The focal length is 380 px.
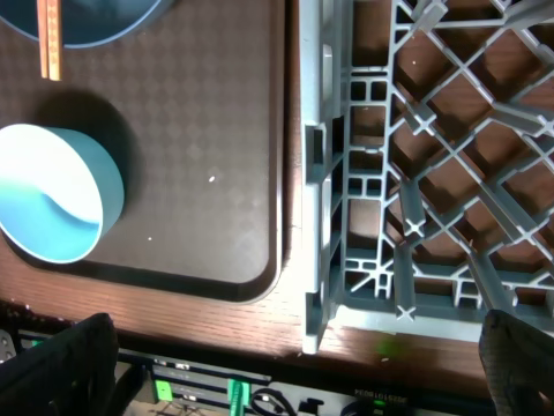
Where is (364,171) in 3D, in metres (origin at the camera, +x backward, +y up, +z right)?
(-0.270, 0.026, 0.063)

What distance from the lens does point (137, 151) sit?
32.7 centimetres

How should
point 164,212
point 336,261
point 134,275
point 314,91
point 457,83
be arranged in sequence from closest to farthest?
point 314,91 → point 457,83 → point 336,261 → point 164,212 → point 134,275

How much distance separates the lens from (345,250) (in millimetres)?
291

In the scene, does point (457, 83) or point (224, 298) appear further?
point (224, 298)

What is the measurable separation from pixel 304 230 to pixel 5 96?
0.320m

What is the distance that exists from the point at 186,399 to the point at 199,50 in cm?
34.0

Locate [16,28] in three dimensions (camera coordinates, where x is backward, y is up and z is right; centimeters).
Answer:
(-26.3, 12.5, -18.1)

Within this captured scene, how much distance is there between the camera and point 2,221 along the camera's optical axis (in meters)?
0.333

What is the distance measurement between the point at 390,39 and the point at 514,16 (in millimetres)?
68

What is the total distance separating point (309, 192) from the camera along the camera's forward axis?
7.61 inches

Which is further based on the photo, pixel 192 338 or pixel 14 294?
pixel 14 294

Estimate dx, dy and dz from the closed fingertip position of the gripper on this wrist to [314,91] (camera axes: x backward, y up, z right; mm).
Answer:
(-82, 90, 15)

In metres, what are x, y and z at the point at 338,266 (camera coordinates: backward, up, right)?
(-0.297, -0.046, 0.049)

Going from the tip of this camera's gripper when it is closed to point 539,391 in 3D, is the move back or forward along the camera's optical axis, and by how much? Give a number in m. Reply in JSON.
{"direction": "back", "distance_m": 0.021}

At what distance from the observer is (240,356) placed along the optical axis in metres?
0.378

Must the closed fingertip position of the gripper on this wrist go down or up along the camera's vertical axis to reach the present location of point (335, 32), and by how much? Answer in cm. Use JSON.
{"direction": "up", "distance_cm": 13.0}

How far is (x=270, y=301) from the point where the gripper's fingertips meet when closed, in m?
0.258

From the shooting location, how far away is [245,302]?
1.095ft

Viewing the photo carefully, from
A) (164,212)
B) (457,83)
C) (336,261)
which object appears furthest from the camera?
(164,212)

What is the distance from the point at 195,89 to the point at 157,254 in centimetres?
15.9

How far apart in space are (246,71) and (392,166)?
0.129 meters

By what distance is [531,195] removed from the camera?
254 millimetres

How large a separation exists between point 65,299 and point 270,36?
35.6 cm

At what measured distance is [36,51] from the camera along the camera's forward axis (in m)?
0.322

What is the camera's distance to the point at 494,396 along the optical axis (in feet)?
0.289

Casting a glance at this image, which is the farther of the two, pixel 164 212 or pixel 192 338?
pixel 192 338
